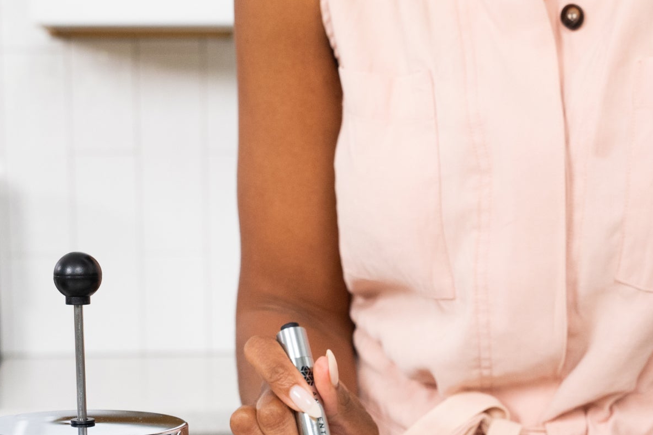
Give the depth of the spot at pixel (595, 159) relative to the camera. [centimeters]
121 centimeters
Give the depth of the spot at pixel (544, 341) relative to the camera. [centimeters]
124 centimeters
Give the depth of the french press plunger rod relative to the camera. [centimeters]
84 centimeters
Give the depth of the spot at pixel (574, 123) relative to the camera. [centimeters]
121 centimeters
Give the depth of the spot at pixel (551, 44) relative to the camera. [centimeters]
119 centimeters
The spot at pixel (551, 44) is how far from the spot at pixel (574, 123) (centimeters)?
5 centimeters
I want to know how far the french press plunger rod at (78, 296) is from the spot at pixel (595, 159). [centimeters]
47 centimeters
